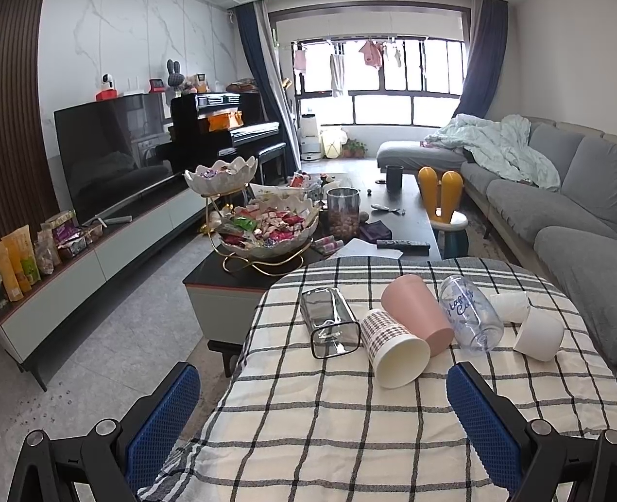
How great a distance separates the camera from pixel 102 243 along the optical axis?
126.9 centimetres

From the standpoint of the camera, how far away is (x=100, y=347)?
3.649 feet

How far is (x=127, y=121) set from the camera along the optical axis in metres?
1.627

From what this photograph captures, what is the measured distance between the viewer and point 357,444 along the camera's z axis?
26.2cm

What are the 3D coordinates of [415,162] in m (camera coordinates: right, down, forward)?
(0.884, -0.760, 2.319)

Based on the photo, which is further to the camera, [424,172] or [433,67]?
[433,67]

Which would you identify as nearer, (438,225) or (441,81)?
(438,225)

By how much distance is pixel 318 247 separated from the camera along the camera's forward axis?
84.7 centimetres

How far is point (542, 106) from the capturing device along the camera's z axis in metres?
1.974

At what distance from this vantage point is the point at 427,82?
3.760 meters

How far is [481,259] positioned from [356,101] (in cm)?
439.9

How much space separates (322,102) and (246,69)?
155.4 centimetres

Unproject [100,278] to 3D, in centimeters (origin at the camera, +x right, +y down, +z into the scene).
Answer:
(-107.7, 11.3, 126.9)

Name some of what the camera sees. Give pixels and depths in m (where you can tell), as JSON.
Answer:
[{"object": "clear square glass", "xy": [329, 322]}, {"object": "checked tablecloth", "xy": [327, 436], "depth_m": 0.276}, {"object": "checked paper cup", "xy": [392, 349], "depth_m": 0.303}, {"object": "clear printed cup", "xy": [470, 312]}, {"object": "TV bench", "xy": [84, 261], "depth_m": 1.150}, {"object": "dark coffee table", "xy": [414, 207], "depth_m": 1.151}]

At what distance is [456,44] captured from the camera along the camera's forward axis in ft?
10.686

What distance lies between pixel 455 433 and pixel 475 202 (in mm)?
2100

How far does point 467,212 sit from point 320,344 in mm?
2170

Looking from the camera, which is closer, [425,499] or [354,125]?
[425,499]
